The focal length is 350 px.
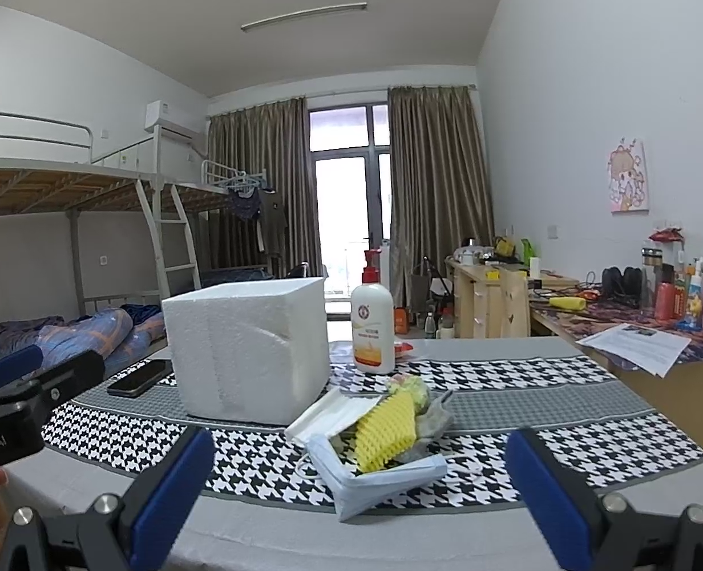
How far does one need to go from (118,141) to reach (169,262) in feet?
4.828

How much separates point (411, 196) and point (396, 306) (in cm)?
125.8

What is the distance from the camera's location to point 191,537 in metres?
0.208

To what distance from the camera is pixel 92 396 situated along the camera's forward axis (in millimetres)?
473

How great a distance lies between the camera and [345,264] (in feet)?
13.851

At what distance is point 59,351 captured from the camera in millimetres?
1129

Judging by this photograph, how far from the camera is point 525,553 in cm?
17.4

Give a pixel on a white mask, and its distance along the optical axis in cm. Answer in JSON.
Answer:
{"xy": [326, 417], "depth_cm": 37.6}

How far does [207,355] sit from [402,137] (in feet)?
12.714

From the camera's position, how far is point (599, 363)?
560mm

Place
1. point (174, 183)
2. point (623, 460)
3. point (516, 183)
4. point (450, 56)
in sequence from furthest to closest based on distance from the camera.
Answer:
point (450, 56) → point (516, 183) → point (174, 183) → point (623, 460)

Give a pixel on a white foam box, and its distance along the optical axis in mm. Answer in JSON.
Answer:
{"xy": [249, 353], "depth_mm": 390}

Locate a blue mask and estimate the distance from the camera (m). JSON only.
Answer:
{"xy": [387, 482], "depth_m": 0.234}

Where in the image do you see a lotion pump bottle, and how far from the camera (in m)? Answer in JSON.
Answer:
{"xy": [371, 324], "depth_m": 0.548}

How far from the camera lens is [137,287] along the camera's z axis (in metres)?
2.980

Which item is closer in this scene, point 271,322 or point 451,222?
point 271,322

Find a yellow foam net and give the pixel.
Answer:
(383, 430)

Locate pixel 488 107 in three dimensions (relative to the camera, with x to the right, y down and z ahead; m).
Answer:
(1.467, -1.997, 3.275)

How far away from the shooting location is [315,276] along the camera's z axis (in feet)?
13.620

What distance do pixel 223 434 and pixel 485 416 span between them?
0.329 metres

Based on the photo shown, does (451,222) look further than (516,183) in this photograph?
Yes

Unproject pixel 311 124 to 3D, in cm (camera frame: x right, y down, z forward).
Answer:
(-50.0, -205.0, 407.1)
